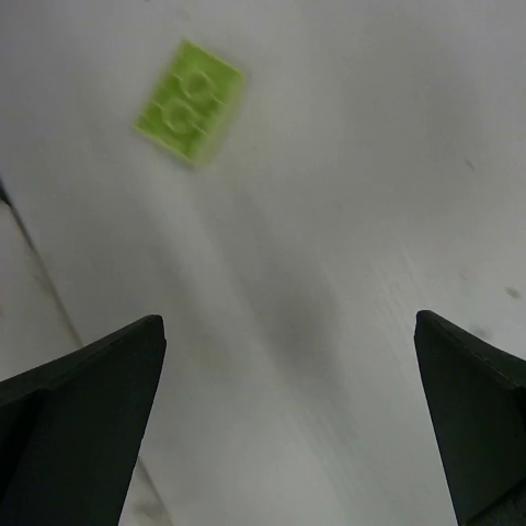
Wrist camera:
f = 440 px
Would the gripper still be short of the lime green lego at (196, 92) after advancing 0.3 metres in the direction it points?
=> No.
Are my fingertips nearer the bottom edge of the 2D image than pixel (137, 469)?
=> No.
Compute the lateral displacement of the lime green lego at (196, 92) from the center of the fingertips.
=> Just about 1.8 inches left.
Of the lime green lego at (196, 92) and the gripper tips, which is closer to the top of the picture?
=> The lime green lego at (196, 92) is nearer the top of the picture than the gripper tips.
